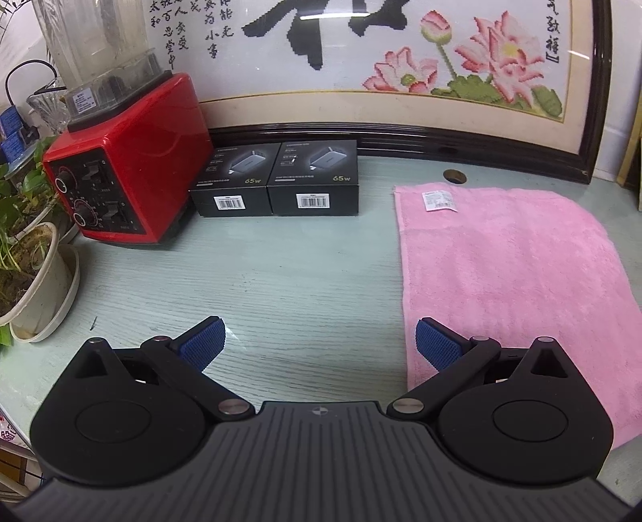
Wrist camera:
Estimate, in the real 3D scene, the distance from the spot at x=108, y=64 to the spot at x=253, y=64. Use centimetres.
They're about 22.2 centimeters apart.
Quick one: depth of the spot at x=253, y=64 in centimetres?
The camera is 37.9 centimeters from the spot at x=253, y=64.
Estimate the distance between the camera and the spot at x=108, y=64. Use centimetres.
It's about 21.6 centimeters away.
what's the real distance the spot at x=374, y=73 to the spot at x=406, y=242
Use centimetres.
Around 24.9 centimeters, point to point.
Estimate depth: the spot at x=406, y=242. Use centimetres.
Somewhere near 30.2 centimeters.
